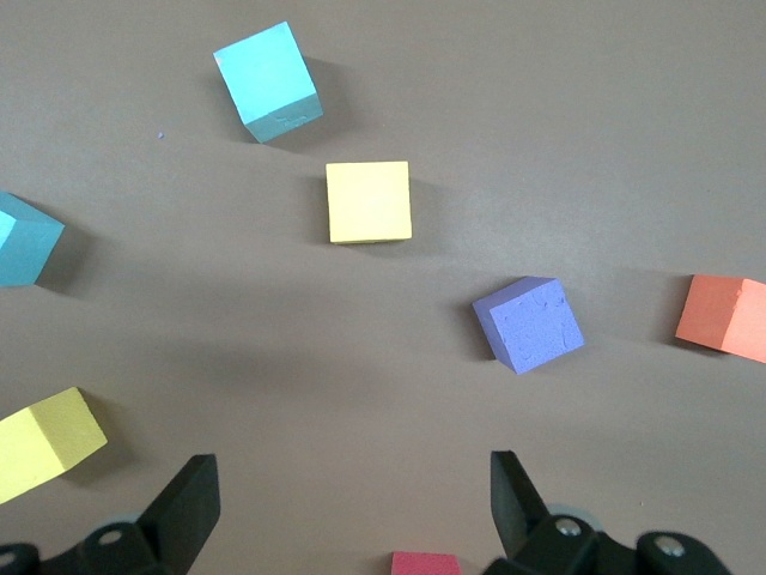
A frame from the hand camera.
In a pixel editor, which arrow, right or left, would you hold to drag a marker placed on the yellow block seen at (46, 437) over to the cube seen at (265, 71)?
Right
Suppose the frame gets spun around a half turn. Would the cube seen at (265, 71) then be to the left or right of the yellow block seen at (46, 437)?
Left
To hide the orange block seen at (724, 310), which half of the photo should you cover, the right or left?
Right
